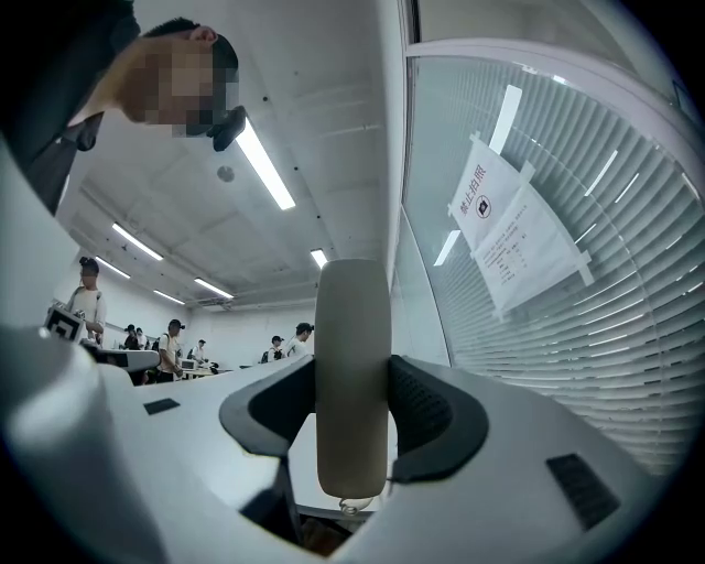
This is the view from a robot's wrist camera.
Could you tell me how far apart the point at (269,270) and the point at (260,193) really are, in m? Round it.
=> Around 2.7 m
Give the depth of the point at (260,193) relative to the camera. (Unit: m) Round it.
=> Around 2.4 m
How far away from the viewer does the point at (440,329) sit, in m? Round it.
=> Around 0.9 m
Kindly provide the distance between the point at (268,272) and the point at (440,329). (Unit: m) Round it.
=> Around 4.9 m
